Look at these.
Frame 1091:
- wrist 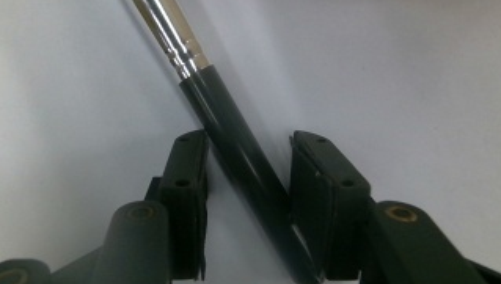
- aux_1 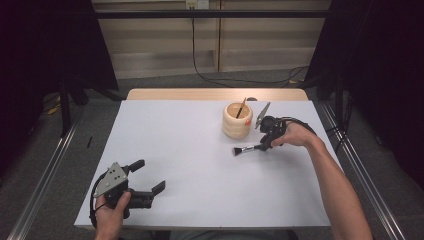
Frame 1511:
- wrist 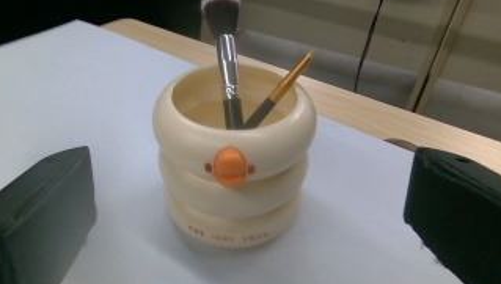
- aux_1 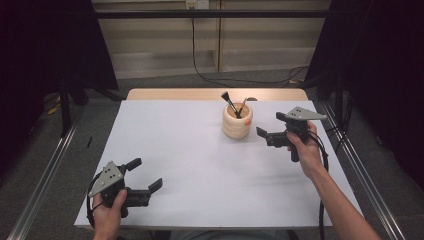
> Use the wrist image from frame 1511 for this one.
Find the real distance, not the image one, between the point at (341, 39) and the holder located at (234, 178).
approximately 140.4 centimeters
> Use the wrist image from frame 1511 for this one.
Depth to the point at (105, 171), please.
approximately 28.9 centimeters
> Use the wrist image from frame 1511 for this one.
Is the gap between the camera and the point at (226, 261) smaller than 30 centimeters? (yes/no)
yes
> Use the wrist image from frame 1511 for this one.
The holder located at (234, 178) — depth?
approximately 18.1 centimeters
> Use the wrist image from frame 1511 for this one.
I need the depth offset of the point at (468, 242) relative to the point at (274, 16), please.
approximately -149.3 centimeters
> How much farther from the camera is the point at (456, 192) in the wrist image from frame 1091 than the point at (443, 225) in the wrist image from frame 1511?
3.8 centimeters
